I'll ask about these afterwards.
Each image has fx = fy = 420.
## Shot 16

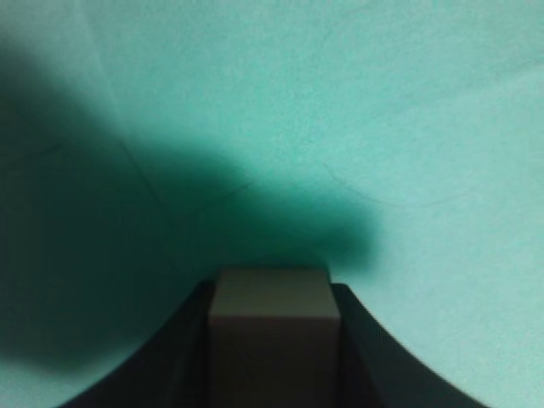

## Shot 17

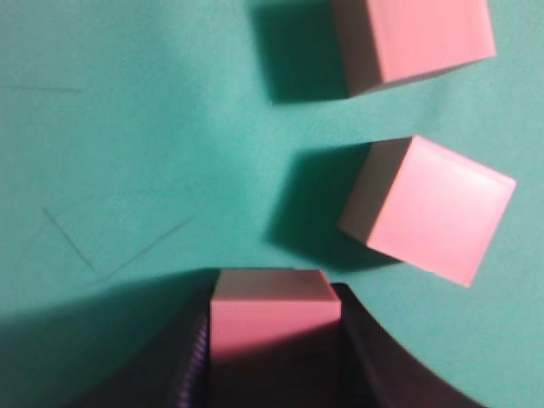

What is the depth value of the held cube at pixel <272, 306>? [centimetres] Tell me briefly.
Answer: Approximately 9.5 cm.
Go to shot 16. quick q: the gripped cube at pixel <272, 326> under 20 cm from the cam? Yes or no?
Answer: Yes.
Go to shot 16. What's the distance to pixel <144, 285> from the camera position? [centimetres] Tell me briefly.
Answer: Maybe 12.2 cm.
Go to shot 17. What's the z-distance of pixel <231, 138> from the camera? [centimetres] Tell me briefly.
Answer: It's 12.9 cm away.
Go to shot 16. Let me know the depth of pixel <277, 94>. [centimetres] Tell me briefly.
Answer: I'd say 11.8 cm.
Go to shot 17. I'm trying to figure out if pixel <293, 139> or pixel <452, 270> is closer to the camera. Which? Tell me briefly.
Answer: It's pixel <452, 270>.
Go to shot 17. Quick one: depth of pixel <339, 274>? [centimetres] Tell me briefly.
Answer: Estimated at 13.5 cm.
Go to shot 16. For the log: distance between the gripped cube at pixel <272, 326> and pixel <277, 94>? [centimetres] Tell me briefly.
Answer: I'd say 6.2 cm.
